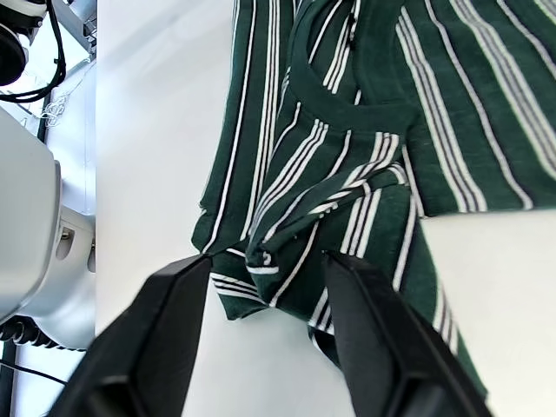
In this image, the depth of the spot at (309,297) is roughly 11.8 cm.
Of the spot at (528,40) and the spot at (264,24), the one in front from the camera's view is the spot at (528,40).
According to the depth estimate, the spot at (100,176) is 26.1 cm from the camera.
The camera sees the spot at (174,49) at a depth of 30.3 cm.
